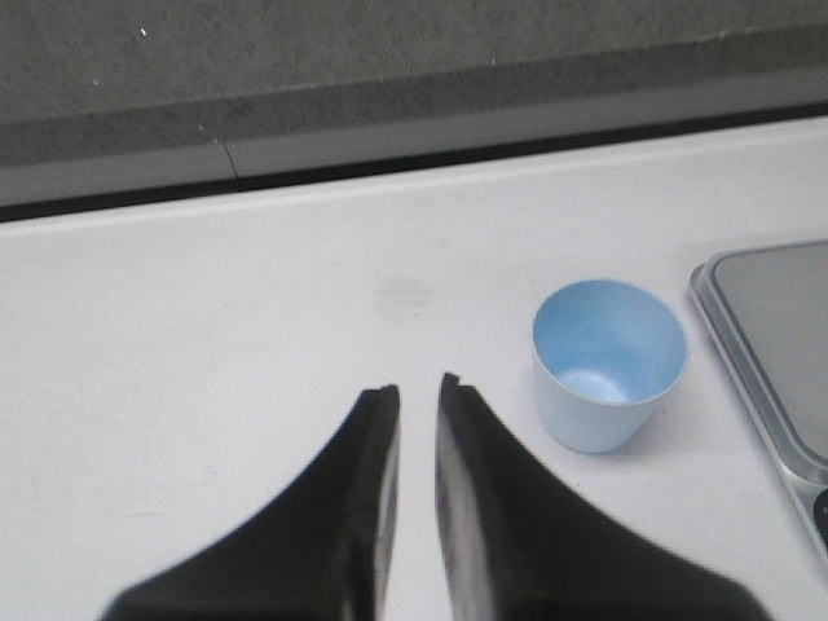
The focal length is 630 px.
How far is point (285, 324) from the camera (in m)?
0.435
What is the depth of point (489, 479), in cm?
8.0
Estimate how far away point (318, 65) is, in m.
0.458
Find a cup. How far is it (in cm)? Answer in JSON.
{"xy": [611, 346], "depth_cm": 37.1}
